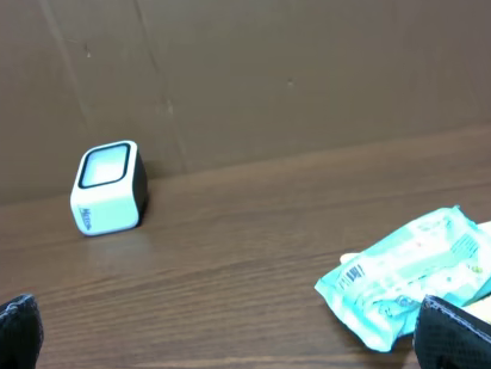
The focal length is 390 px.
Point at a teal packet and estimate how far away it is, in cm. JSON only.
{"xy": [437, 258], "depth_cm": 27.9}
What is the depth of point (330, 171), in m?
0.546
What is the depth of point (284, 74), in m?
0.577
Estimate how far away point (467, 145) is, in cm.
52.1
